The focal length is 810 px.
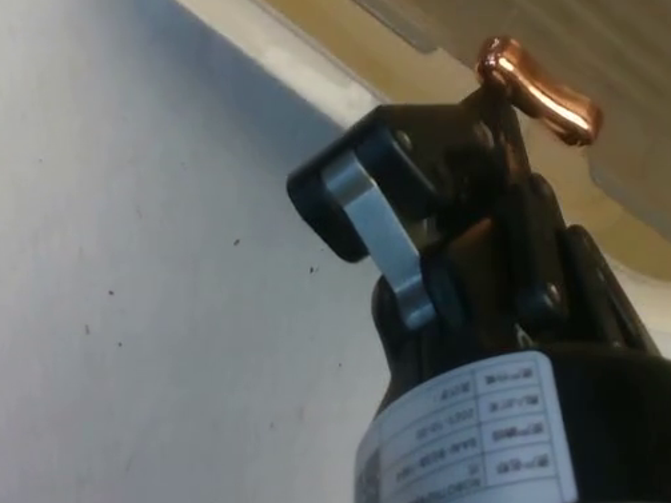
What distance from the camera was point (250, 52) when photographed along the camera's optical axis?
0.306m

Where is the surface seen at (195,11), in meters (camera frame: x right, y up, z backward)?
(-0.051, 0.088, -0.300)

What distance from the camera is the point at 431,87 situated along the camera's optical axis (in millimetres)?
447

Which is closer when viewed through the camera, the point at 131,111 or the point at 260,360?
the point at 131,111

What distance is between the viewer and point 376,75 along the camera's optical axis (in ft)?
1.453

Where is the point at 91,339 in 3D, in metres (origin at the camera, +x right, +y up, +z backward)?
(-0.135, -0.049, -0.460)

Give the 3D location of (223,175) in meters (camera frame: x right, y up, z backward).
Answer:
(-0.061, 0.042, -0.448)

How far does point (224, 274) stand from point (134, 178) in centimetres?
7.2

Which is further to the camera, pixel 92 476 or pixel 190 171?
pixel 92 476

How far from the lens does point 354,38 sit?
0.438 metres

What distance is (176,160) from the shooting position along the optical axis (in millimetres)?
444

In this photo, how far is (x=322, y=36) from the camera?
436mm

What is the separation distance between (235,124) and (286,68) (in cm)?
13.9

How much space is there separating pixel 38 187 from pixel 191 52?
0.108 metres

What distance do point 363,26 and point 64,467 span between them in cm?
29.9

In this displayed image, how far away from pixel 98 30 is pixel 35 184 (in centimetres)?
8.8

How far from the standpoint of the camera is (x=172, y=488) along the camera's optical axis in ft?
1.581

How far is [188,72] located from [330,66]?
0.487 ft

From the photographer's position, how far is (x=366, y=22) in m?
0.437

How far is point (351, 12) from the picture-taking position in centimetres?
43.5
